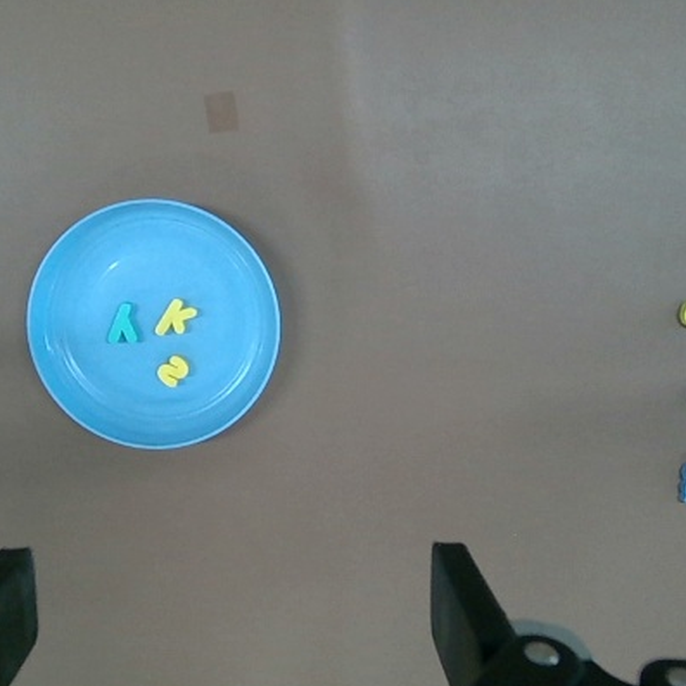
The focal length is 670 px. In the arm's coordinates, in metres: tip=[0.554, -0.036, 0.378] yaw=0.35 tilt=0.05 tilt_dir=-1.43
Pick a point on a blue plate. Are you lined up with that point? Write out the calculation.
Blue plate: at (152, 391)
Where the gripper would land: (270, 319)
Error right in the image ≈ -0.098 m
Error up in the image ≈ -0.060 m
Image right, in the arm's axes = (cos(yaw), sin(yaw)) = (cos(0.35), sin(0.35)) = (0.939, 0.343)
Image up, in the arm's axes = (-sin(yaw), cos(yaw)) = (-0.343, 0.939)
Move = error right · image right + error up · image up = -0.098 · (0.939, 0.343) + (-0.060) · (-0.343, 0.939) = (-0.071, -0.090) m
New position = tip + move = (0.554, -0.036) + (-0.071, -0.090) = (0.483, -0.126) m
Length of the move = √((-0.071)² + (-0.090)²) = 0.115 m
Lined up (within 0.02 m)? 0.115 ≥ 0.02, so no
